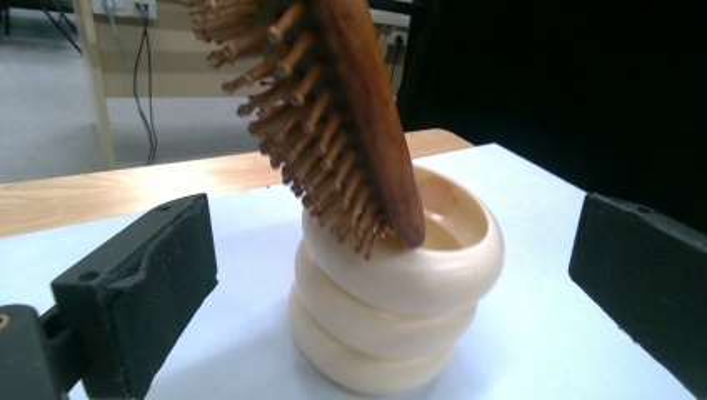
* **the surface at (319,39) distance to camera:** 8.4 centimetres
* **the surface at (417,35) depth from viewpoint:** 129.5 centimetres
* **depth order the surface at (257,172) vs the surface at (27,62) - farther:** the surface at (27,62)
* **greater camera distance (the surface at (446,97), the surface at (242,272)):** the surface at (446,97)
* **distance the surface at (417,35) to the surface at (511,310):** 122.8 centimetres
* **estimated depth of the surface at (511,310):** 27.4 centimetres
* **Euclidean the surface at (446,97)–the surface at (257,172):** 112.2 centimetres
